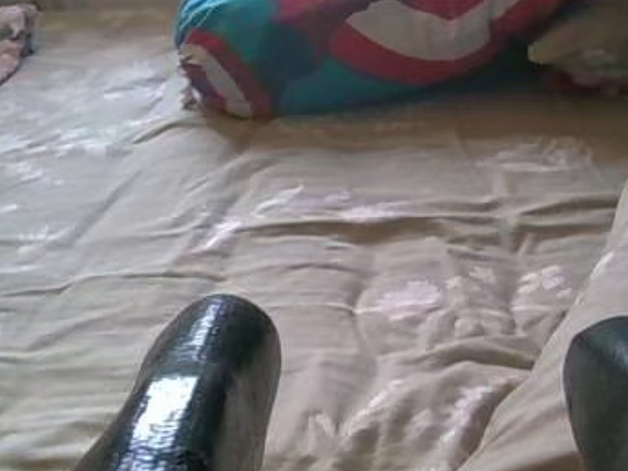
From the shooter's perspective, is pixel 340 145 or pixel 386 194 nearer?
pixel 386 194

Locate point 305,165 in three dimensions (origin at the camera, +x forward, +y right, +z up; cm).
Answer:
(87.7, -0.8, 8.0)

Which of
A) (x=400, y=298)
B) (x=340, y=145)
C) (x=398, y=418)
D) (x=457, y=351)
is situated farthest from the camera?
(x=340, y=145)

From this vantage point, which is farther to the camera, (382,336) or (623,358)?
(382,336)

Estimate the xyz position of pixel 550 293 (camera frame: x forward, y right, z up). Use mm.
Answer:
(649, 214, -52)

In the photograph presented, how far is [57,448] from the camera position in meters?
0.521

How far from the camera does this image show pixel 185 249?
2.458 feet

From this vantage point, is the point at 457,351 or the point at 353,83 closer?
the point at 457,351

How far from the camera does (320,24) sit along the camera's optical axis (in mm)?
919

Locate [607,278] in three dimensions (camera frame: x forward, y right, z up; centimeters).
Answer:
(50.6, 20.8, -3.1)

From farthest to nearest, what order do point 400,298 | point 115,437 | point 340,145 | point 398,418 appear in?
point 340,145, point 400,298, point 398,418, point 115,437

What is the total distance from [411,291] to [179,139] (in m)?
0.424

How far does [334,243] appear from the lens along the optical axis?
73.8 centimetres

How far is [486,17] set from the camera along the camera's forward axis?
3.003ft

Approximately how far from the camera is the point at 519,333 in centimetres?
60.5

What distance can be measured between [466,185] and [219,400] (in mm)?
757

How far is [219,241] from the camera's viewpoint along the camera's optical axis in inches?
29.72

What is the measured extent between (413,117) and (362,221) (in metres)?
0.246

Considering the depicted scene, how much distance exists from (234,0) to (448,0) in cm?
25.9

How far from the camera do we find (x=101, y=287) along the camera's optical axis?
702mm

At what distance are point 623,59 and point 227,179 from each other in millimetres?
504

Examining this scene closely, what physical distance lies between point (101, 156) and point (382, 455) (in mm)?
603

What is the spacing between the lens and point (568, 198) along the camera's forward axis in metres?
0.763
